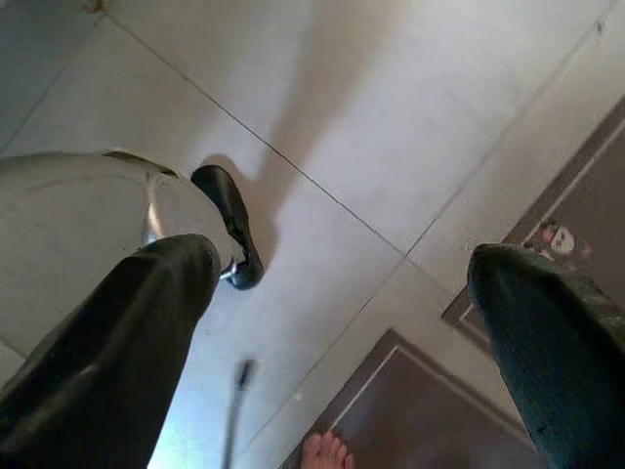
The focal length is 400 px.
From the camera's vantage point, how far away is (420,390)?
0.618m

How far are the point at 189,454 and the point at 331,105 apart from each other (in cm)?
60.5

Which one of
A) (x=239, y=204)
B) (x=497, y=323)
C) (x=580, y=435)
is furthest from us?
(x=239, y=204)

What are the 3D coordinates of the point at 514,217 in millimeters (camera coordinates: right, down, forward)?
(306, -19, 601)

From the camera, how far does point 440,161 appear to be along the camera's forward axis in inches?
23.82

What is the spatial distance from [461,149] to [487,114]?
0.216ft

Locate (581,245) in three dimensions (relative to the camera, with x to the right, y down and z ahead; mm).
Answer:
(396, 23, 582)

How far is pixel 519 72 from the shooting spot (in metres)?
0.594

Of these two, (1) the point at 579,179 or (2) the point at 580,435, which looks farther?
(1) the point at 579,179

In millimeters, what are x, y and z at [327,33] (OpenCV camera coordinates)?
(21, -286, 575)

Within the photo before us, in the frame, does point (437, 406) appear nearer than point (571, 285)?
No

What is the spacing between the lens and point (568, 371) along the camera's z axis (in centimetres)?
6.8

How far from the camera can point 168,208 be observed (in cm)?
22.9

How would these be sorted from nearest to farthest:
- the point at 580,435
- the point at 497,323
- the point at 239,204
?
the point at 580,435 → the point at 497,323 → the point at 239,204

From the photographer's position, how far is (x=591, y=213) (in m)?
0.580

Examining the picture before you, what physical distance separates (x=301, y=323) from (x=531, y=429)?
0.574m

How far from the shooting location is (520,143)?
603mm

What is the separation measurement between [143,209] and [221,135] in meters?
0.416

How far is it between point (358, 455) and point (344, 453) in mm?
31

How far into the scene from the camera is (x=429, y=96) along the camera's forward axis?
1.946 ft

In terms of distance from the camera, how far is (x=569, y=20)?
579 mm

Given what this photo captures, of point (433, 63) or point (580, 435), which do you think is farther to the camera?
point (433, 63)

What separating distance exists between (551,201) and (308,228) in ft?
1.206
